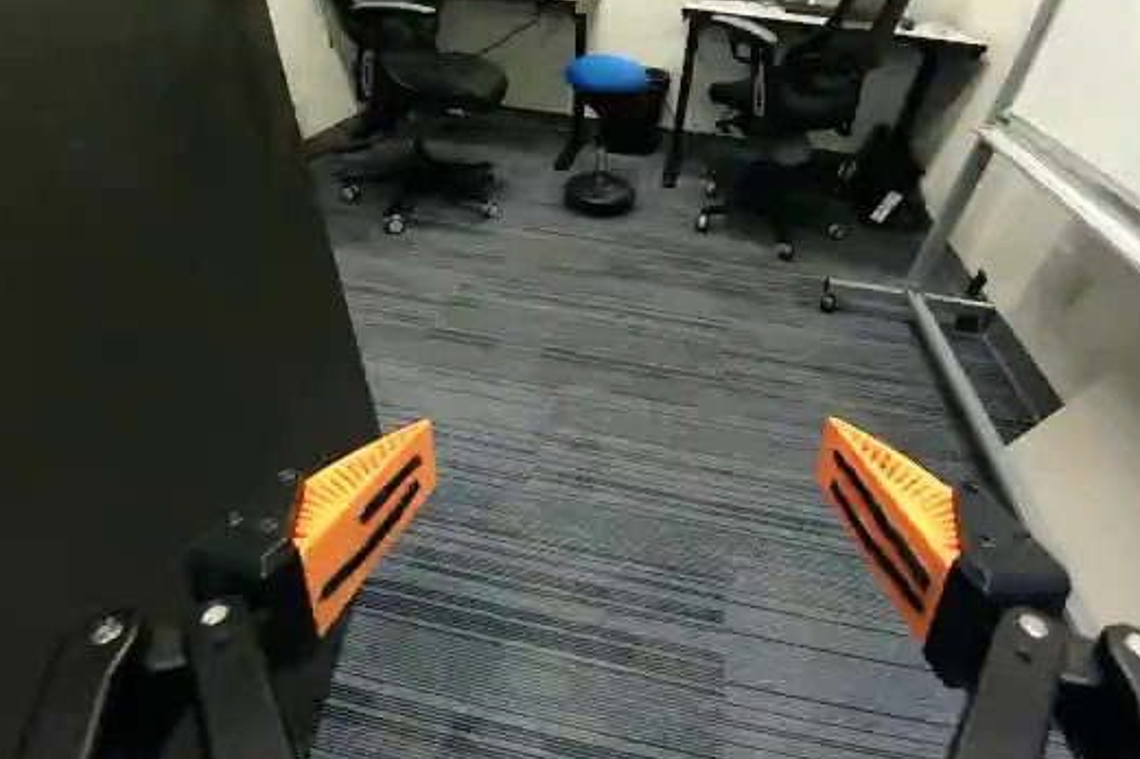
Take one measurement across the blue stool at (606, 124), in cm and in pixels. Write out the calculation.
Actual size: about 61.4 cm
Edge pixels: (605, 215), (608, 56)
Apparent size = sqrt((608 - 605)^2 + (215 - 56)^2) = 159 px
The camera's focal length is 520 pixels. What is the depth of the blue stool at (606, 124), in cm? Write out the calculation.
Depth = focal length * actual size / apparent size = 520 * 61.4 / 159 = 200.8 cm
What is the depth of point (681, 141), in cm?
270.4
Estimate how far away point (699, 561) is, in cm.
107.5
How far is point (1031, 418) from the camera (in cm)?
146.8
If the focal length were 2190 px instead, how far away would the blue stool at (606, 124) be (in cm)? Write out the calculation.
Depth = focal length * actual size / apparent size = 2190 * 61.4 / 159 = 845.7 cm
